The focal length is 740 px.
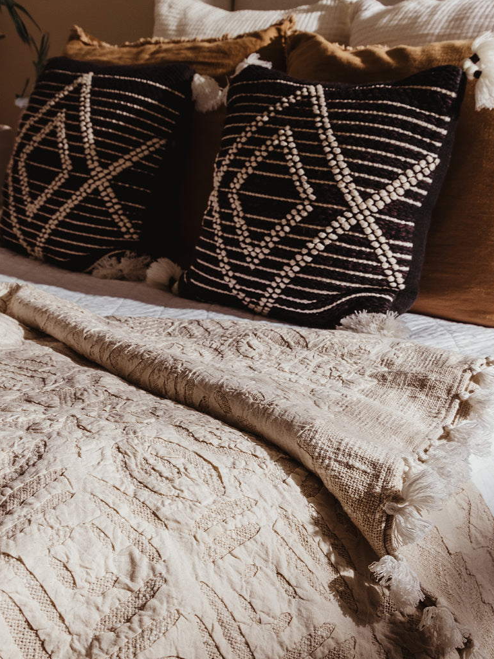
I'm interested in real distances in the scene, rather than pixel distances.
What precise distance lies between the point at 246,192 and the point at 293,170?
3.5 inches

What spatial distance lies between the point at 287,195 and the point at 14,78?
2.39m

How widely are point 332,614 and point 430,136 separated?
76cm

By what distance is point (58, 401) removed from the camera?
0.75 metres

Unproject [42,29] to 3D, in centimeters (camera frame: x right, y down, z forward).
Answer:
(-82, -120, 296)

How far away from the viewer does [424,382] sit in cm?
79

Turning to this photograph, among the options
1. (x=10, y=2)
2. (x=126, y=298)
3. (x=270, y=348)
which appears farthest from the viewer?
(x=10, y=2)

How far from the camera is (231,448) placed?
653 millimetres

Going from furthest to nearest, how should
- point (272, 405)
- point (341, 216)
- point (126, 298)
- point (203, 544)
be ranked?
point (126, 298)
point (341, 216)
point (272, 405)
point (203, 544)

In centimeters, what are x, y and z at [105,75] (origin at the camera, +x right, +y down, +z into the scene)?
(-28, -50, 144)

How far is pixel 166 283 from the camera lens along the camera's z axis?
1366 millimetres

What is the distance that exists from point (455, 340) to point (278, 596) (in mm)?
612

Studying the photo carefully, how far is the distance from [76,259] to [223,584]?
1008 mm

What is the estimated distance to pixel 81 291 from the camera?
1.33 metres

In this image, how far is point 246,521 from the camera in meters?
0.59

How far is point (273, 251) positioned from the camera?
44.7 inches

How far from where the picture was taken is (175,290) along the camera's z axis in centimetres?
132

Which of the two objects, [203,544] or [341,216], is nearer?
[203,544]

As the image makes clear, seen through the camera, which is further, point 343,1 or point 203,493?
point 343,1

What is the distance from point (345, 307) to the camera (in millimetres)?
1101

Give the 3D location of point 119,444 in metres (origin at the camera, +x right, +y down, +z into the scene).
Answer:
(-0.11, 0.10, 0.64)

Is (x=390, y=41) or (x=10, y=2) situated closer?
(x=390, y=41)

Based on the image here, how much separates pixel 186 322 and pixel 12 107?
247cm
